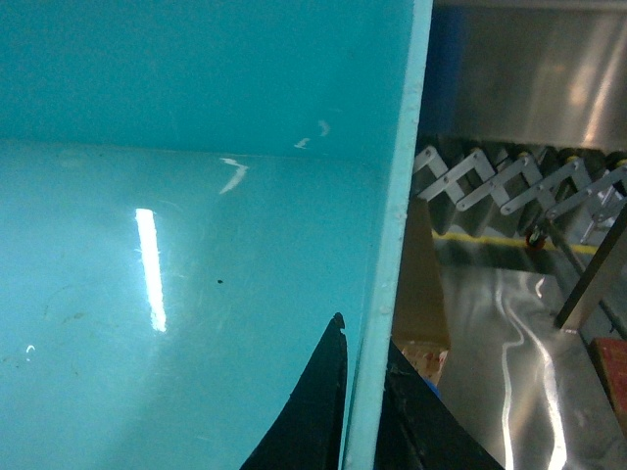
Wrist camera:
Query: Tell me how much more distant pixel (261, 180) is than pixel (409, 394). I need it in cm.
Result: 11.4
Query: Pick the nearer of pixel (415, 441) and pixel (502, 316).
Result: pixel (415, 441)
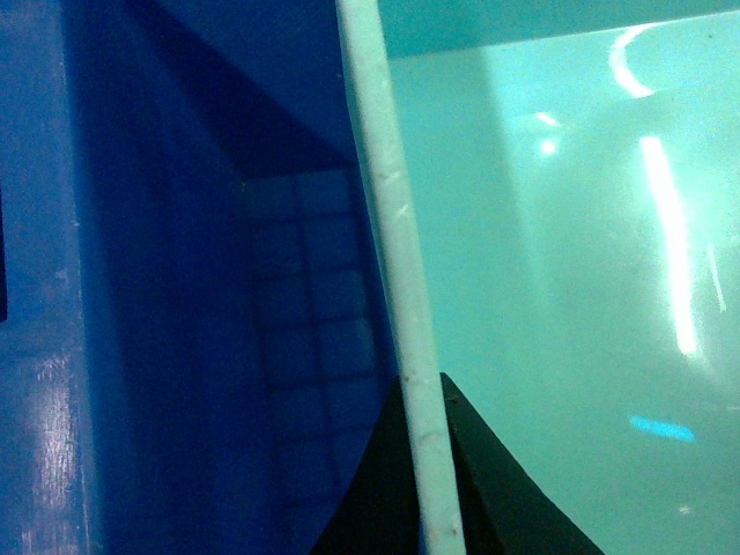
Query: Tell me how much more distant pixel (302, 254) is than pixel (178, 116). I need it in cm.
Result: 6.8
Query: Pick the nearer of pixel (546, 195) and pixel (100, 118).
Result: pixel (100, 118)
